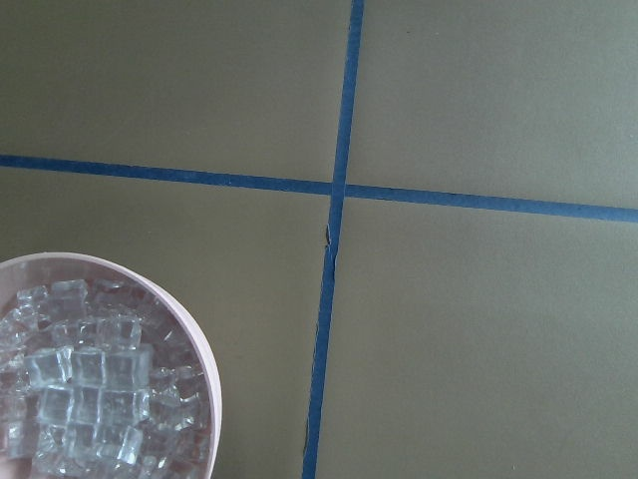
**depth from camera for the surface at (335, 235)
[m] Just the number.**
0.367

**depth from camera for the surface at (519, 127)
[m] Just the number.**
0.362

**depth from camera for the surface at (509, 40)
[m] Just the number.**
0.367

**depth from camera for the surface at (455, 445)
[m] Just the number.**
0.350

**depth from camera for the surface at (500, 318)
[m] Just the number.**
0.354

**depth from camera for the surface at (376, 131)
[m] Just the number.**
0.370

